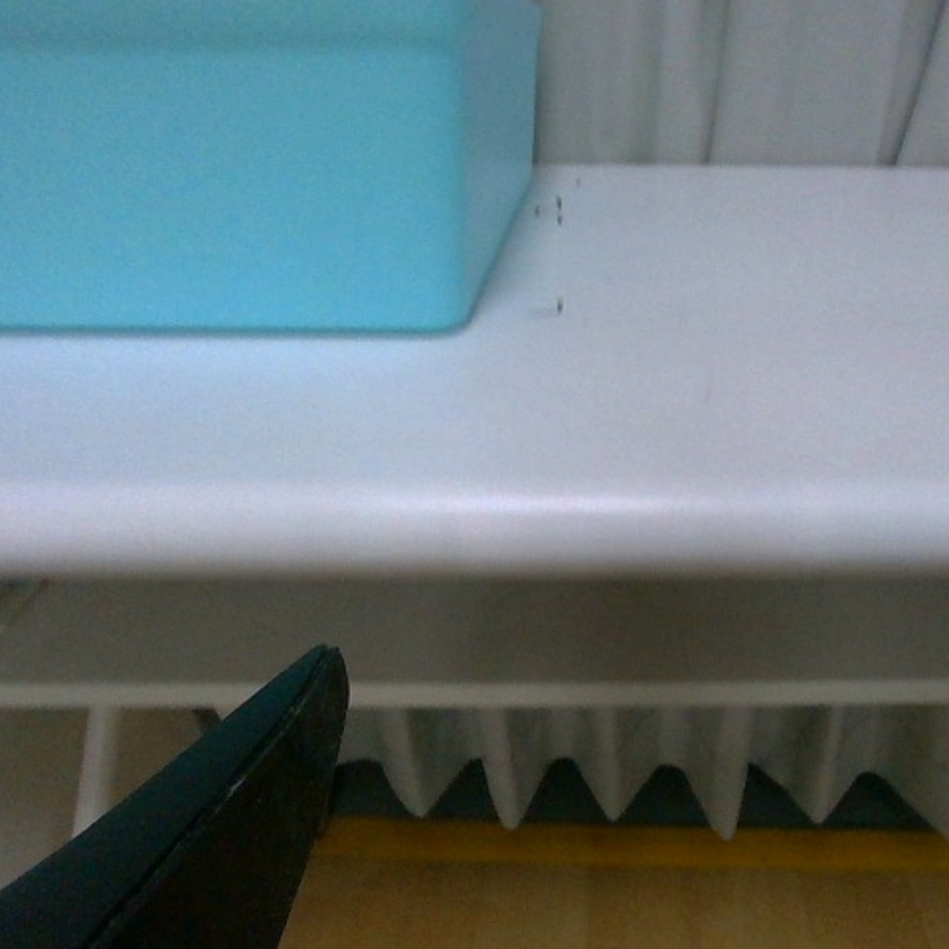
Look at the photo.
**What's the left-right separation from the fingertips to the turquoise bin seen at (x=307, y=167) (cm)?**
Close to 10.5 cm left.

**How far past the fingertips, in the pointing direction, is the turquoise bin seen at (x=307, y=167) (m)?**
Approximately 0.220 m.

